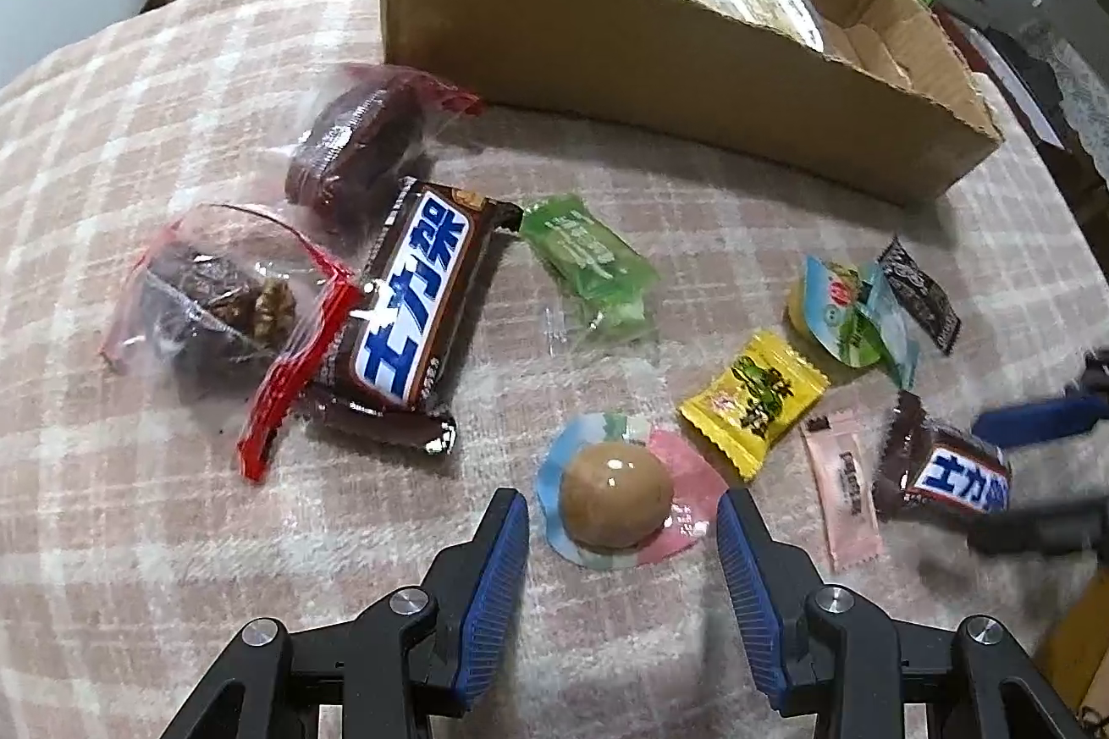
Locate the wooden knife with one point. I don't see the wooden knife anywhere in the frame.
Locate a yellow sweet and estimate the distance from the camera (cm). (754, 394), 14.5 centimeters
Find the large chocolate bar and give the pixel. (416, 305)
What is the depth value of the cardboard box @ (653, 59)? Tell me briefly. Looks like 14.5 centimeters.
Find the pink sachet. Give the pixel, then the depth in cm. (843, 491), 15.1 centimeters
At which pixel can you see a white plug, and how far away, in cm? This image doesn't seem to have a white plug in it.
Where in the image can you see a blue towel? This photo doesn't show any blue towel.
